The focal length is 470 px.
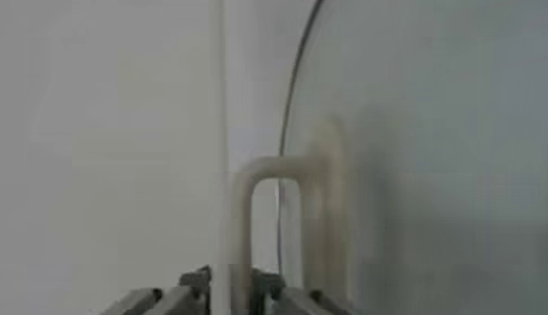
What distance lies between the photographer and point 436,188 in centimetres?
18.8

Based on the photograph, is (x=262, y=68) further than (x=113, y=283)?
No

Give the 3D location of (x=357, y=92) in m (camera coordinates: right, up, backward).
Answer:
(0.041, 0.032, -0.244)

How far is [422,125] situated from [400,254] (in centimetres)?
5.8

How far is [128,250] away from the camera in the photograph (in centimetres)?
52.2

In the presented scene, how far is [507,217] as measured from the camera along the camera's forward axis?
0.157 meters

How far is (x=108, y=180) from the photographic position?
0.520 metres

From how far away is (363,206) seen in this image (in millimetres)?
266

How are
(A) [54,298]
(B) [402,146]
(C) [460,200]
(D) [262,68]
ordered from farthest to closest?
(A) [54,298] > (D) [262,68] > (B) [402,146] > (C) [460,200]

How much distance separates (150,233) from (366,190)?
1.099 ft

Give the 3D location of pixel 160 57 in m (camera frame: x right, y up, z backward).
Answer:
(-0.135, 0.118, -0.540)

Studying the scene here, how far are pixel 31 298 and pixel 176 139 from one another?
24.5 centimetres

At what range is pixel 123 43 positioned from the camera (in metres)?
0.531

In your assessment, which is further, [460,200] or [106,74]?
[106,74]

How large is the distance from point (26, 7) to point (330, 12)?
40.8cm

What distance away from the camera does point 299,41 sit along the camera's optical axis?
0.316m

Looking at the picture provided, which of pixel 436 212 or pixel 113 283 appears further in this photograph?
pixel 113 283

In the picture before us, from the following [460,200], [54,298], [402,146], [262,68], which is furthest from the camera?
[54,298]

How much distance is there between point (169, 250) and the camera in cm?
53.3

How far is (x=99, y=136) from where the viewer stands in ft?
1.704

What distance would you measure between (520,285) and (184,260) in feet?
1.418

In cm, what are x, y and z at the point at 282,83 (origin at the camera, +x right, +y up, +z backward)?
(0.5, 5.5, -35.4)

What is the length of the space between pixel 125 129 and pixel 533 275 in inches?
18.06
